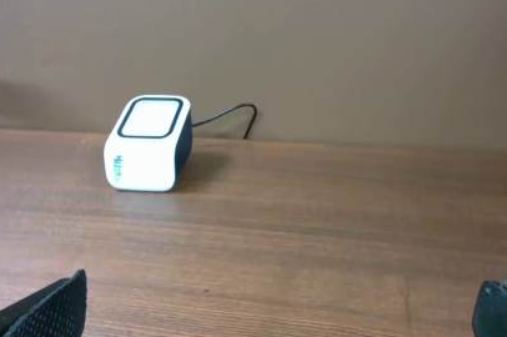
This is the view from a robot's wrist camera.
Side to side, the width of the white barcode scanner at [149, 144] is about 10.4 centimeters.
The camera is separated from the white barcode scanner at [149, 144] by 48.6 centimeters.
